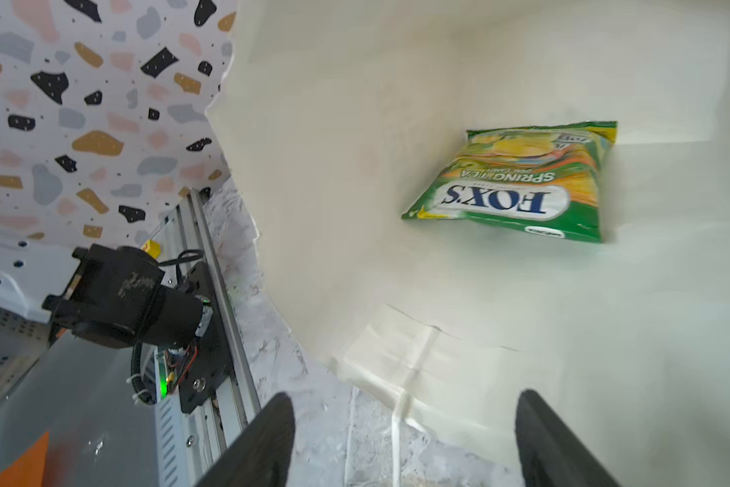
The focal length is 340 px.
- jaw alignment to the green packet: 8.1 centimeters to the right / 0.3 centimeters up
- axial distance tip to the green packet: 16.5 centimeters
